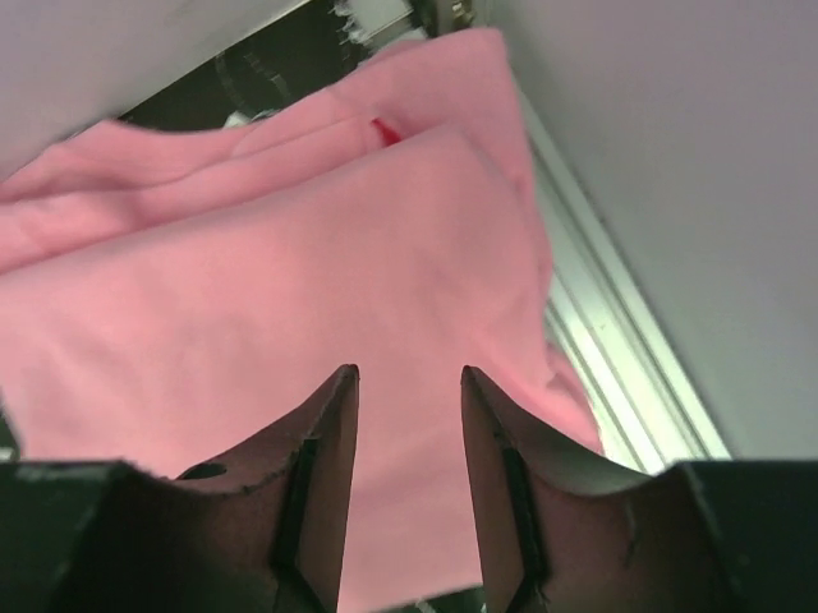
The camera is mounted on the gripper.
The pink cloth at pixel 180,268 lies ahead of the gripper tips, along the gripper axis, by 6 cm.
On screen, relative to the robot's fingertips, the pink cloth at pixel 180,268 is higher.
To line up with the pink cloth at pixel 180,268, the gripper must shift left.
